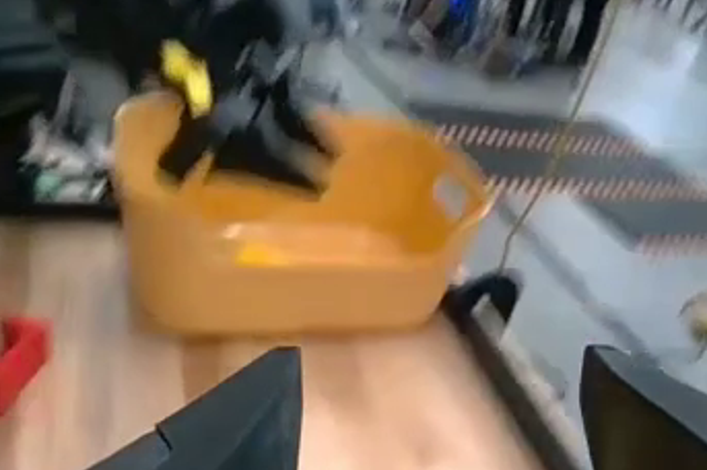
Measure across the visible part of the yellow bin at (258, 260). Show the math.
True size ≈ 24.9 cm
Edge pixels: (122, 207), (466, 246)
Apparent size = √((466 - 122)² + (246 - 207)²) = 346 px
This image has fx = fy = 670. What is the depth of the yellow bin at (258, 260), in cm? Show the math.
Distance from the camera = focal length × true size / apparent size = 670 × 24.9 / 346 = 48.2 cm
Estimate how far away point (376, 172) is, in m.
0.634
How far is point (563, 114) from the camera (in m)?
4.401
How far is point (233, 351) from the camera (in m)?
0.489
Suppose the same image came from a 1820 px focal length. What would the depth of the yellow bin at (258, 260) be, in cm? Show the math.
Distance from the camera = focal length × true size / apparent size = 1820 × 24.9 / 346 = 131.0 cm
